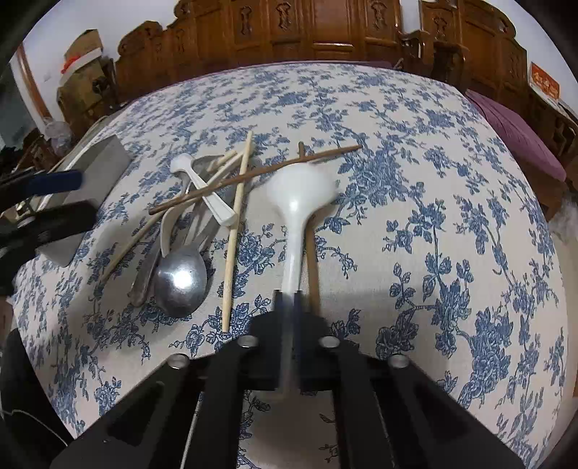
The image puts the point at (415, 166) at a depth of 182 mm.
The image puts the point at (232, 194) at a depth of 188 mm.
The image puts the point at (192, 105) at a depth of 358 mm.
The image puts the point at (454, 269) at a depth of 124 mm.
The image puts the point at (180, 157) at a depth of 209 mm.
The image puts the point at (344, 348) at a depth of 76 mm.
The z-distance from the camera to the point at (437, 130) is 218 mm.
